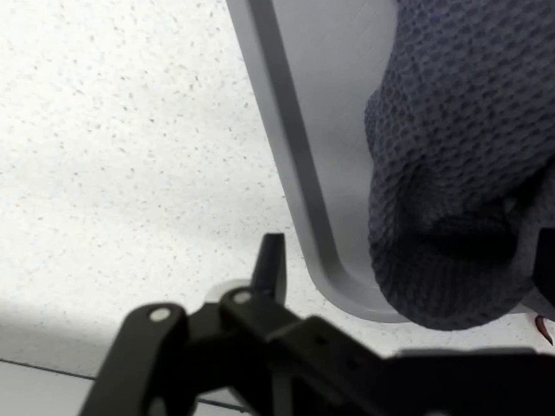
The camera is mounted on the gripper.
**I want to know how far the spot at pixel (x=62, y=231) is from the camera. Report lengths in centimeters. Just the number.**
37.0

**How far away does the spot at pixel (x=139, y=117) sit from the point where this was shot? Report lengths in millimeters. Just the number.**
306

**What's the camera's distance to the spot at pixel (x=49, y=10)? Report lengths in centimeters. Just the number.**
28.0

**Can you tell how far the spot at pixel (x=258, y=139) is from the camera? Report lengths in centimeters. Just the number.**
29.8

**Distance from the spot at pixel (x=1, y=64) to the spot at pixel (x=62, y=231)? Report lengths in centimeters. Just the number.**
12.6

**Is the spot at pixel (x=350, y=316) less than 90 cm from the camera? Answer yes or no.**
Yes.

